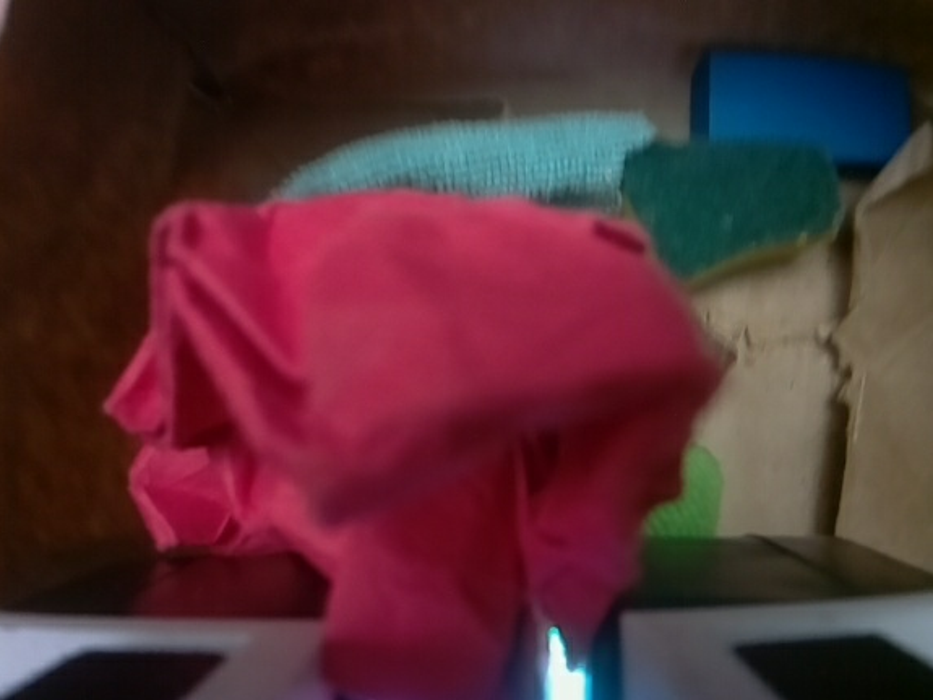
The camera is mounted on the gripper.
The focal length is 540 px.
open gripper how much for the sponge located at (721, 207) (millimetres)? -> The width across the sponge located at (721, 207) works out to 35 mm.
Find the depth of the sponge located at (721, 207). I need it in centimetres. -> The estimated depth of the sponge located at (721, 207) from the camera is 14.0 cm.
